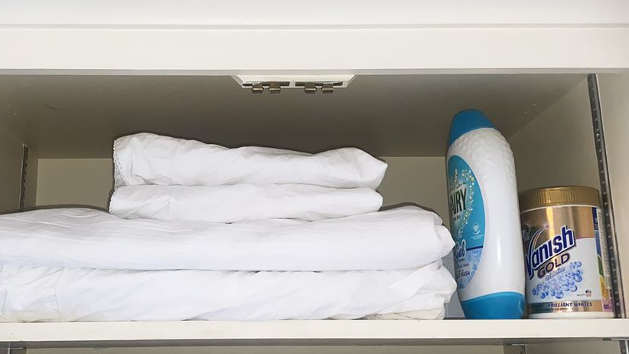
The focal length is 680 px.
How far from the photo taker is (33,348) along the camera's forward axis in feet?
3.47

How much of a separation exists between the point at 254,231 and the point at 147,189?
0.46 ft

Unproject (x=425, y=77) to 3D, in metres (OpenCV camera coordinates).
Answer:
(0.13, -0.12, 0.81)

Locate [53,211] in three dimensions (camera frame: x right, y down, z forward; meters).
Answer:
(-0.30, 0.04, 0.76)

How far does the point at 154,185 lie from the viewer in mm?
769

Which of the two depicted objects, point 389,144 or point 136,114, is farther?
point 389,144

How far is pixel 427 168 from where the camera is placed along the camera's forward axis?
118 centimetres

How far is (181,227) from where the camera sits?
2.35 feet

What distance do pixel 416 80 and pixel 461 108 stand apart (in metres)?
0.14

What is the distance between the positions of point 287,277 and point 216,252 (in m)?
0.08

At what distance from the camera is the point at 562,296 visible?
75cm

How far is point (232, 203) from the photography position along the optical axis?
75 cm

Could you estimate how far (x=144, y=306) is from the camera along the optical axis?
2.25 feet

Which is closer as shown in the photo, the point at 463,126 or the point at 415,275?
the point at 415,275

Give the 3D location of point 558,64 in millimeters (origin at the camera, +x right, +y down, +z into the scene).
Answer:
(253, -116, 710)

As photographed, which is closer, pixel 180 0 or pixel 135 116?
pixel 180 0

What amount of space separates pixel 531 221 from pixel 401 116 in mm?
243

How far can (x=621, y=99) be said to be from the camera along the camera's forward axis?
2.50ft

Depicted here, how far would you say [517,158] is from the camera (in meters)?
1.08

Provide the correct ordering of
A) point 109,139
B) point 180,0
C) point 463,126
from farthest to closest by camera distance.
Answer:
point 109,139, point 463,126, point 180,0

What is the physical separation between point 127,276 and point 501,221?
1.37 ft

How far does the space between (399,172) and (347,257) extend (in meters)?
0.49

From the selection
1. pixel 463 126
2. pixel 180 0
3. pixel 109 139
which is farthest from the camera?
pixel 109 139
